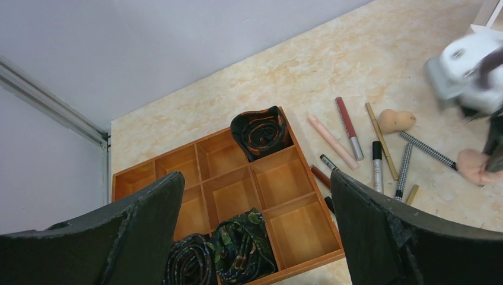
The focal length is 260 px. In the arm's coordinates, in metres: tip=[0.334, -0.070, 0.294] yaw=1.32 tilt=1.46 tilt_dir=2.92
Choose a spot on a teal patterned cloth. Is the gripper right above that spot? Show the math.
Teal patterned cloth: at (238, 243)
Spot straight below the gripper: (306, 256)
Offset right in the image: about -0.083 m
Offset up in the image: about 0.010 m
Image right, in the arm's axes = (cos(yaw), sin(yaw)) = (cos(1.32), sin(1.32)) = (0.248, 0.969)
Image up, in the arm's axes = (-sin(yaw), cos(yaw)) = (-0.969, 0.248)
Move = offset right * image right + offset up * image up = -0.083 * (0.248, 0.969) + 0.010 * (-0.969, 0.248) = (-0.030, -0.078) m
Target = tip + move = (0.334, -0.070) + (-0.030, -0.078) = (0.304, -0.148) m
Length of the move = sqrt((-0.030)^2 + (-0.078)^2) = 0.084 m
Lined up (within 0.02 m)? 0.084 >= 0.02, so no
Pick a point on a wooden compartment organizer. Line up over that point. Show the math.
Wooden compartment organizer: at (233, 185)
Spot straight below the gripper: (306, 256)
Offset right in the image: about -0.115 m
Offset up in the image: about 0.122 m
Image right, in the arm's axes = (cos(yaw), sin(yaw)) = (cos(1.32), sin(1.32)) = (0.248, 0.969)
Image up, in the arm's axes = (-sin(yaw), cos(yaw)) = (-0.969, 0.248)
Move = offset right * image right + offset up * image up = -0.115 * (0.248, 0.969) + 0.122 * (-0.969, 0.248) = (-0.147, -0.081) m
Target = tip + move = (0.334, -0.070) + (-0.147, -0.081) = (0.187, -0.151) m
Length of the move = sqrt((-0.147)^2 + (-0.081)^2) = 0.168 m
Lined up to begin with (within 0.02 m)? 0.168 >= 0.02, so no
